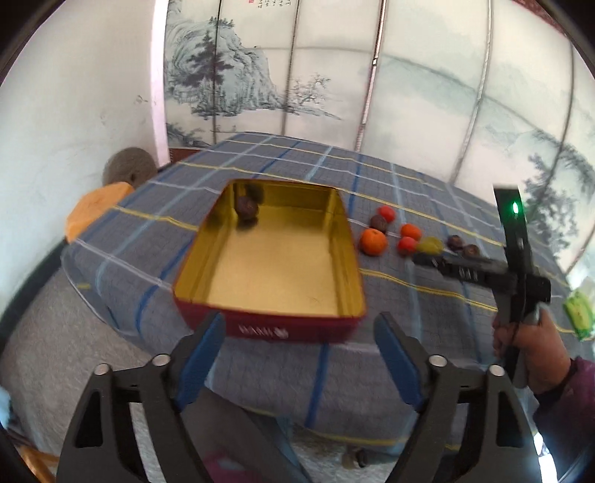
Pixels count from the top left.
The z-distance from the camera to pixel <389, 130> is 86.9 cm.
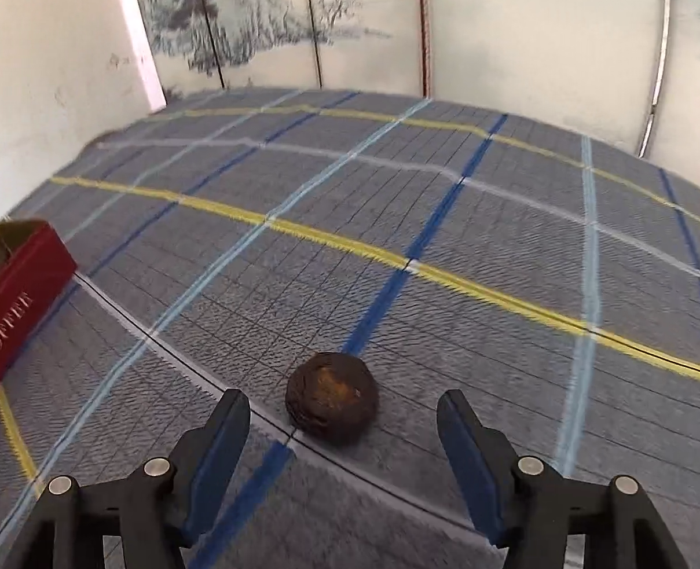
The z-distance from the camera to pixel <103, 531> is 5.2 cm.
